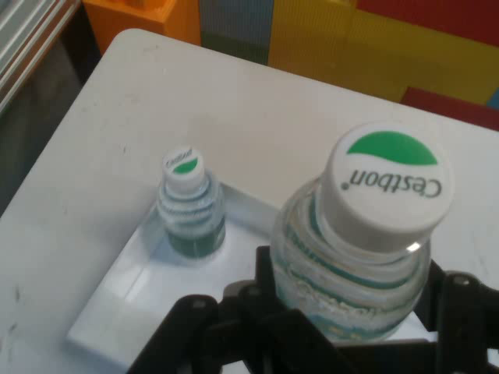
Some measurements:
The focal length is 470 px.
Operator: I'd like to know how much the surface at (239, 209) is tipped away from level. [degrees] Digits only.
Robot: 89
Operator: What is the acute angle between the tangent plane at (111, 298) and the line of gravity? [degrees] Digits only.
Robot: 1
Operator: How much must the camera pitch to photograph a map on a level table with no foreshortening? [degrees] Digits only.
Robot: 27
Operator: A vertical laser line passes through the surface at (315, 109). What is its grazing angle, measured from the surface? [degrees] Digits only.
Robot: 90
